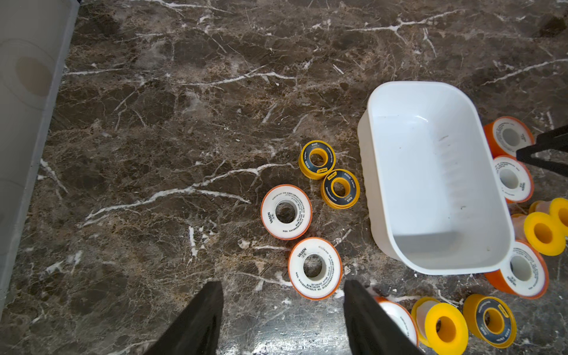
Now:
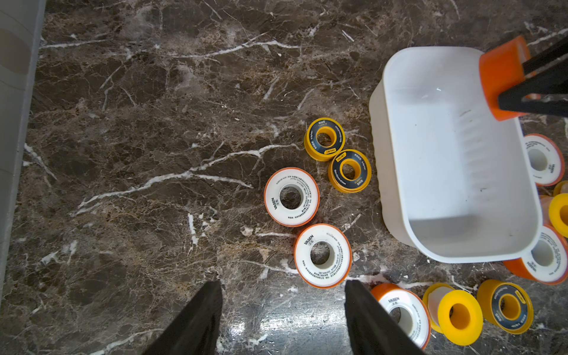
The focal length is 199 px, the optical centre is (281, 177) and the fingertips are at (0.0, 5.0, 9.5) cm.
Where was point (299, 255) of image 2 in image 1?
[292, 267]
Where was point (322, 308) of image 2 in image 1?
[314, 320]
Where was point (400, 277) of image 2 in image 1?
[389, 291]
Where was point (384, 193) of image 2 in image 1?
[371, 210]
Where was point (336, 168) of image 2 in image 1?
[328, 185]
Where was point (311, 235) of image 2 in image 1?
[304, 247]
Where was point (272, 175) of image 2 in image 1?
[269, 191]
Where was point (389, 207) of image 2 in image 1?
[376, 223]
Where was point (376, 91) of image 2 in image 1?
[363, 117]
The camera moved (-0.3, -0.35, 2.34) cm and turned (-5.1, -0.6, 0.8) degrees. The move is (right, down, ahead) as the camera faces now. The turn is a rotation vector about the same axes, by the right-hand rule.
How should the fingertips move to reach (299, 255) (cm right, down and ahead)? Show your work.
Match in image 1: (292, 267)
Lens distortion: small
Corrected for the turn = (292, 267) rotated by (5.1, 0.6, -0.8) degrees = (295, 246)
Disparity in y = 246 − 255 = -9 px, too small to triangulate
Estimated depth ≈ 24.4 cm
Right of the camera ≈ 2.1 cm
Down from the camera ≈ 9.0 cm
From the fingertips = (right, down, depth) − fingertips = (2.1, 9.0, 24.4) − (0.0, 5.0, 9.5) = (2.1, 4.0, 14.9) cm
Would the fingertips close on that exact spot? no
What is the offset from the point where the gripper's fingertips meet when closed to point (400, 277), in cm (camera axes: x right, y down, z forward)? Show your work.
Match in image 1: (389, 291)
Lens distortion: small
Corrected for the turn = (389, 291) rotated by (5.1, 0.6, -0.8) degrees = (388, 268)
Disparity in x = 388 − 400 = -12 px
Pixels from centre = 388 − 281 = 107 px
Depth = (focal length × move right − pixels from centre × move ahead) ÷ disparity = (199 × (-0.3) − 107 × 2.34) ÷ (-12) = (-59.7 − 250.38) ÷ (-12) = -310.08 ÷ (-12) = 25.8 cm
Right of the camera ≈ 15.4 cm
Down from the camera ≈ 12.2 cm
From the fingertips = (right, down, depth) − fingertips = (15.4, 12.2, 25.8) − (0.0, 5.0, 9.5) = (15.4, 7.2, 16.3) cm
Would the fingertips close on that exact spot? no
